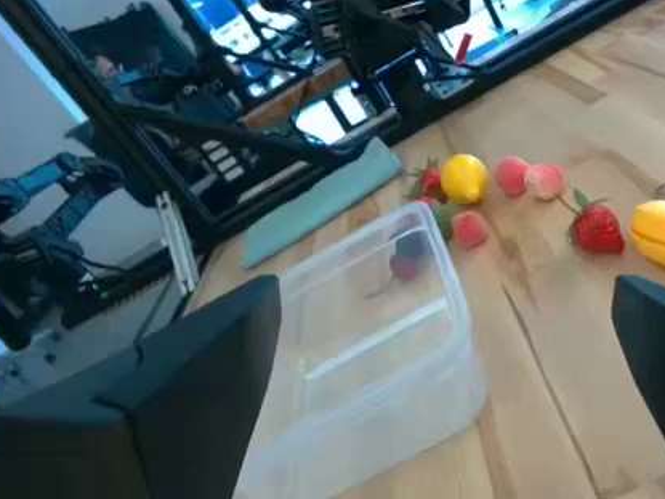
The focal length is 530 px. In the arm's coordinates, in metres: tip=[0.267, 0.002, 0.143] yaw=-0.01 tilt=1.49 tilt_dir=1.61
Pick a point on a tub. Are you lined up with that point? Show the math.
Tub: pixel (369, 329)
Spot straight below the gripper: below the picture
Error right in the picture ≈ -0.133 m
Error up in the picture ≈ 0.230 m
Picture right, in the arm's axes = (cos(yaw), sin(yaw)) = (cos(-0.01), sin(-0.01)) = (1.000, -0.010)
Picture up, in the arm's axes = (-sin(yaw), cos(yaw)) = (0.010, 1.000)
Move = error right * picture right + error up * picture up = -0.133 * (1.000, -0.010) + 0.230 * (0.010, 1.000) = (-0.131, 0.231) m
Goal = tip + move = (0.267, 0.002) + (-0.131, 0.231) = (0.136, 0.233) m
Length of the move = sqrt((-0.131)^2 + 0.231^2) = 0.266 m
Lined up (within 0.02 m)? 0.266 >= 0.02, so no
